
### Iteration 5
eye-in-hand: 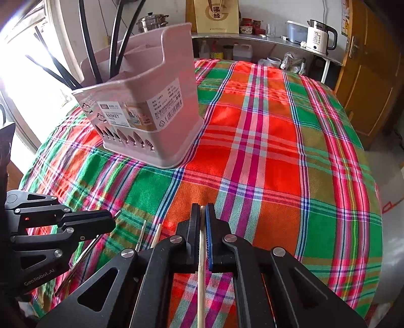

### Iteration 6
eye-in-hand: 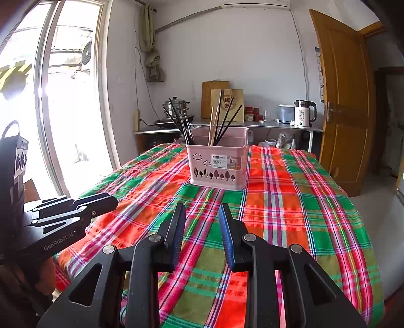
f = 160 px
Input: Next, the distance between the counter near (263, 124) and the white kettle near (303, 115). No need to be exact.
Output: 38 cm
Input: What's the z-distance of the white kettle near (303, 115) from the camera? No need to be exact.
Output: 103 cm
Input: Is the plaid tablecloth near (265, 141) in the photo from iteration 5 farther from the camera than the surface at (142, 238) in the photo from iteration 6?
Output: No
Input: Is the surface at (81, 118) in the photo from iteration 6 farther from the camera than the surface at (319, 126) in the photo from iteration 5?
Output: Yes
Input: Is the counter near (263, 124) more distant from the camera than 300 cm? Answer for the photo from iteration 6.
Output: No
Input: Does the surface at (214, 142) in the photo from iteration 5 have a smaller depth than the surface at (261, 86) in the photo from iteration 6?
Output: Yes
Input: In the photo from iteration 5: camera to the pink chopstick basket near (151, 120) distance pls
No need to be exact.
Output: 12 cm
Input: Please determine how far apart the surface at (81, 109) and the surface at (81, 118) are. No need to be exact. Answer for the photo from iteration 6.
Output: 19 cm
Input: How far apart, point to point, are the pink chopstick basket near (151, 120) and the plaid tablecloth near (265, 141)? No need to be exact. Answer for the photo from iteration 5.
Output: 14 cm
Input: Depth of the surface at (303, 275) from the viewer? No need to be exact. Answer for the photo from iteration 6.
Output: 4 cm
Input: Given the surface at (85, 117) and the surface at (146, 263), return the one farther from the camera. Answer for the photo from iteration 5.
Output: The surface at (85, 117)
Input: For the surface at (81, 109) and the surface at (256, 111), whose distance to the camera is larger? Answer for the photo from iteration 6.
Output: The surface at (81, 109)
